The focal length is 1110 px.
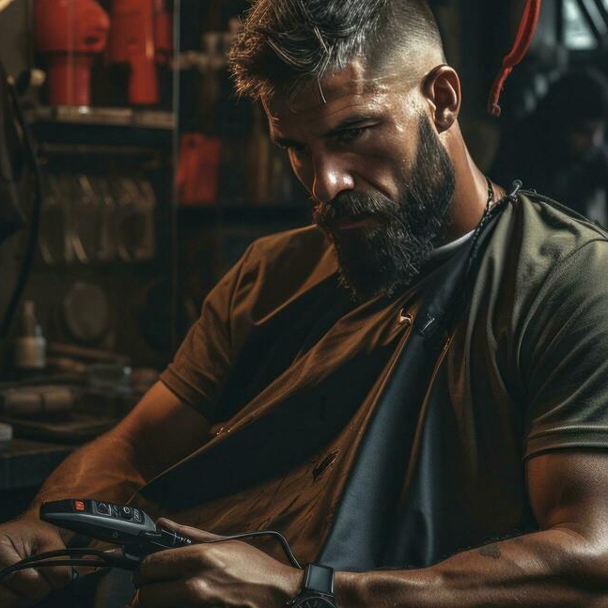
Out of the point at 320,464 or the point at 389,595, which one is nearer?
the point at 389,595

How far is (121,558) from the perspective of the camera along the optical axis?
1386 millimetres

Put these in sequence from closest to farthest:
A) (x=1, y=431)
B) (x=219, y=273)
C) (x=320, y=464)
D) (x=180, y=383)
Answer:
(x=320, y=464) < (x=180, y=383) < (x=1, y=431) < (x=219, y=273)

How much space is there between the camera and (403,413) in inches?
59.2

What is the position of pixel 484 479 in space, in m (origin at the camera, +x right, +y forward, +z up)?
(0.23, 1.40, -0.22)

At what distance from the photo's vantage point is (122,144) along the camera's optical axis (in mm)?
3460

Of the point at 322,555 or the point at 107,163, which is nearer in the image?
the point at 322,555

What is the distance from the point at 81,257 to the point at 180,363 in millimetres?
1559

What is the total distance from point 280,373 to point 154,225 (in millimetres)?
1885

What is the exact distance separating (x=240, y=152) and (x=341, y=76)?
100 inches

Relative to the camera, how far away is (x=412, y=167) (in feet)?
5.32

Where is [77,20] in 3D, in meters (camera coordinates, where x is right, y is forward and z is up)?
(-0.66, 3.22, 0.82)

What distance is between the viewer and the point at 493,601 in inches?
49.1

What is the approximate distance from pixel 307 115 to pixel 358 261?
23 cm

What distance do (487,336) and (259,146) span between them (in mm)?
2753

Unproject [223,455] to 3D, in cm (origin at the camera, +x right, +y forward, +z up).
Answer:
(-12, 165, -22)

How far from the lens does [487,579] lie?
1255mm

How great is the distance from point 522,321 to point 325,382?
1.08 feet

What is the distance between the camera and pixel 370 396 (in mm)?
1558

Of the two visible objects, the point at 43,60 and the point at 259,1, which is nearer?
the point at 259,1

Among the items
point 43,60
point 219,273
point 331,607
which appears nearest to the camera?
point 331,607

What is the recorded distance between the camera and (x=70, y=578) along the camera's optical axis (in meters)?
1.59

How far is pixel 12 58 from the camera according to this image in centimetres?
318
